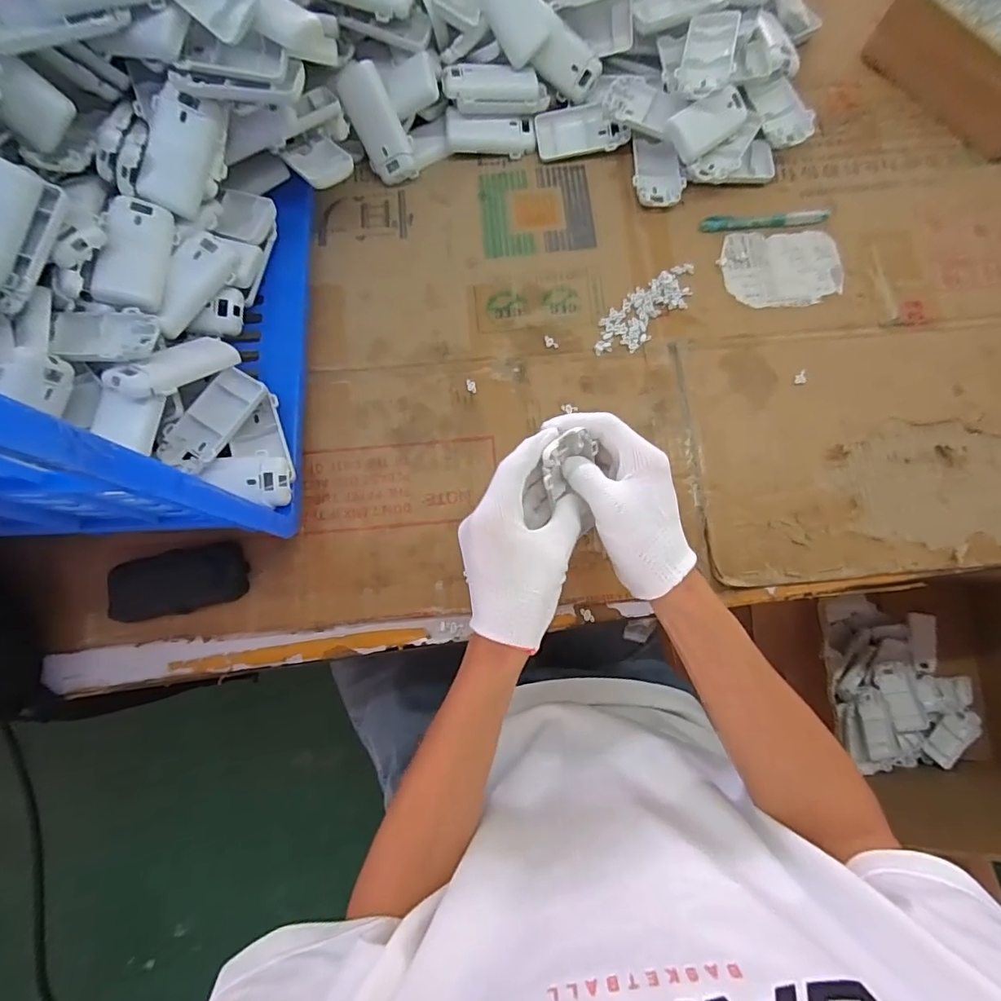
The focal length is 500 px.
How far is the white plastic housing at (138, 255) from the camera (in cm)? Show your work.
Opposite edges: (141, 199), (115, 307)
Actual size across the line of sight ≈ 8.9 cm
Size in the image = sqrt((141 - 115)^2 + (307 - 199)^2) = 111 px
Depth = focal length * actual size / size in the image = 500 * 8.9 / 111 = 40.1 cm
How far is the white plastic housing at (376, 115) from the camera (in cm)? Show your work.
Opposite edges: (348, 63), (404, 182)
Actual size across the line of sight ≈ 12.9 cm
Size in the image = sqrt((404 - 348)^2 + (182 - 63)^2) = 132 px
Depth = focal length * actual size / size in the image = 500 * 12.9 / 132 = 48.9 cm
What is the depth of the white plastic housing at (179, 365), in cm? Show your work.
Opposite edges: (110, 389), (232, 346)
Actual size across the line of sight ≈ 10.3 cm
Size in the image = sqrt((232 - 110)^2 + (389 - 346)^2) = 129 px
Depth = focal length * actual size / size in the image = 500 * 10.3 / 129 = 39.9 cm
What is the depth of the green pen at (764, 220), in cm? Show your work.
Opposite edges: (699, 226), (829, 217)
Actual size across the line of sight ≈ 13.3 cm
Size in the image = sqrt((829 - 699)^2 + (226 - 217)^2) = 130 px
Depth = focal length * actual size / size in the image = 500 * 13.3 / 130 = 51.2 cm
